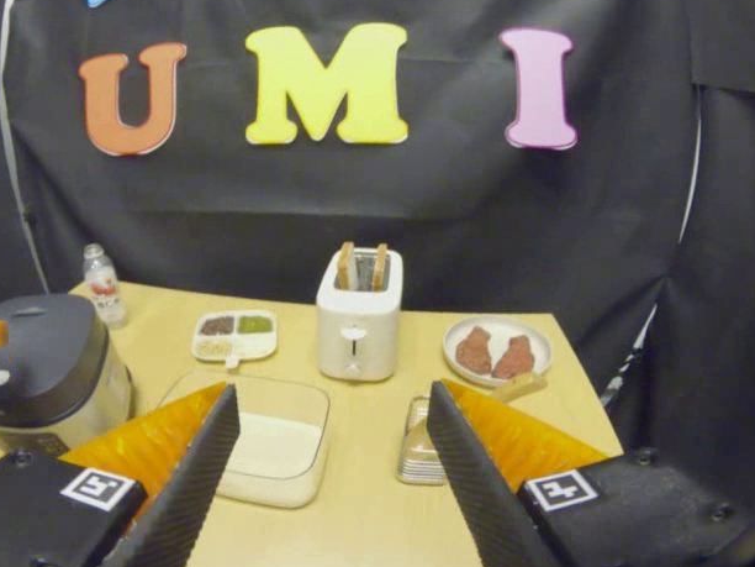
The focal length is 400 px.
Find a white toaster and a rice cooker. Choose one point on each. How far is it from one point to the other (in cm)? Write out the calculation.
White toaster: pixel (360, 316), depth ≈ 57.5 cm
Rice cooker: pixel (35, 383), depth ≈ 31.1 cm
Difference in the image plane ≈ 36.5 cm
Depth difference = 57.5 - 31.1 = 26.4 cm
Total distance = √(difference in the image plane² + depth difference²) = √(36.5² + 26.4²) = 45.0 cm
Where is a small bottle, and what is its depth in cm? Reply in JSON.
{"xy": [101, 281], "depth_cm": 69.3}
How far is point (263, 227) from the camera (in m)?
0.949
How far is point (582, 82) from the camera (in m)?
0.719
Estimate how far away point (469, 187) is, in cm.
85.1
